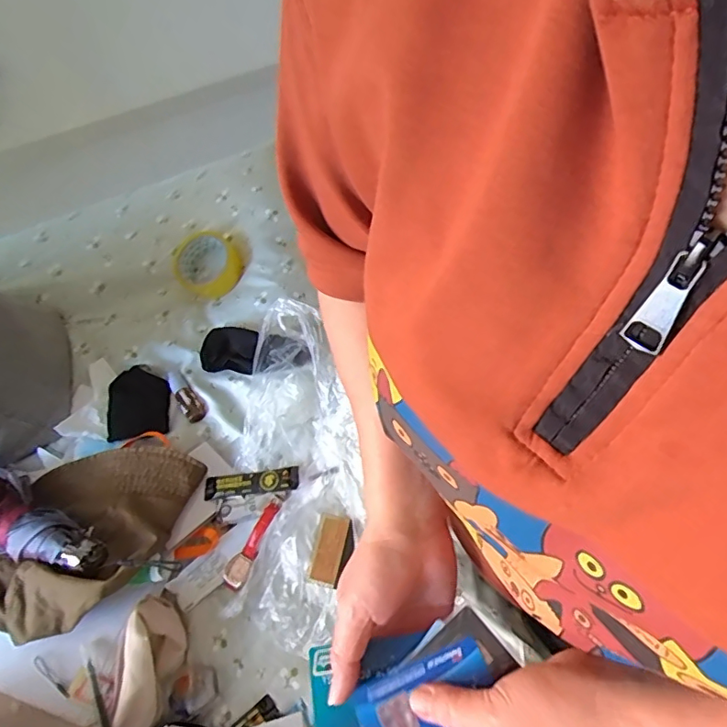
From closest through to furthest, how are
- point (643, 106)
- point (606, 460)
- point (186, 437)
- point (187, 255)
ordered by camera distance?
1. point (643, 106)
2. point (606, 460)
3. point (186, 437)
4. point (187, 255)

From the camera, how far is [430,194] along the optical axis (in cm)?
18.6

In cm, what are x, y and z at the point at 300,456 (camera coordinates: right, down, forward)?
(-8.1, 12.1, 68.4)

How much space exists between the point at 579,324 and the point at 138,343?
73.4 centimetres

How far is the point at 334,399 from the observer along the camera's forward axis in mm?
655

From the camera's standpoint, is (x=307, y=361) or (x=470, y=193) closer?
(x=470, y=193)

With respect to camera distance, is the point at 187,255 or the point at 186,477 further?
the point at 187,255

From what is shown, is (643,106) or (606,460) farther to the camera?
(606,460)

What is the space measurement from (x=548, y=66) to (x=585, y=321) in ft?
0.243

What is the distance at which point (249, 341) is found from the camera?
2.270ft

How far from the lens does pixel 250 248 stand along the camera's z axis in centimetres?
81.3

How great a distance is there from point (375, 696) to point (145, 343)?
607 mm

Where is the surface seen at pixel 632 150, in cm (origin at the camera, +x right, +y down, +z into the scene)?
(7.1, -5.6, 13.8)

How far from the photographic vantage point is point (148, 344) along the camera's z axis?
2.564ft

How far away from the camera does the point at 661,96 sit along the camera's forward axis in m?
0.128

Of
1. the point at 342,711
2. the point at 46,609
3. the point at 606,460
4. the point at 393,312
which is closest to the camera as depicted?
the point at 606,460

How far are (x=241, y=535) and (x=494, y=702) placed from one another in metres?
0.432

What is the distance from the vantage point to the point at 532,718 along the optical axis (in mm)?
274

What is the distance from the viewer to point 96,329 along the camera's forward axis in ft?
2.655

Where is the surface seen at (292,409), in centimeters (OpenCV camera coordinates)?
(-9.3, 6.1, 69.0)

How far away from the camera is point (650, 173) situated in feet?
0.458

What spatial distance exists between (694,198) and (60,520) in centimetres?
69.3

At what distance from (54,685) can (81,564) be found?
142 millimetres
